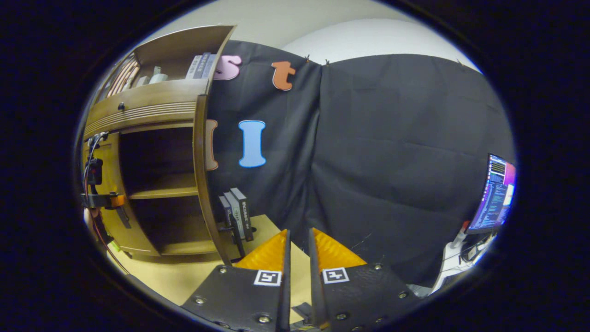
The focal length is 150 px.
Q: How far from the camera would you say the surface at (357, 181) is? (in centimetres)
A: 77.7 cm
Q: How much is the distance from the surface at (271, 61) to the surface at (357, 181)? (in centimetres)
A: 104.4 cm
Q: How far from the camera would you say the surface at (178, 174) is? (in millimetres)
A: 508 mm
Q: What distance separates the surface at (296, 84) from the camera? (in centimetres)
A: 86.7 cm
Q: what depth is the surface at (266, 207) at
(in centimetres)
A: 93.5 cm
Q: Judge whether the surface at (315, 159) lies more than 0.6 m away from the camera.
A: Yes
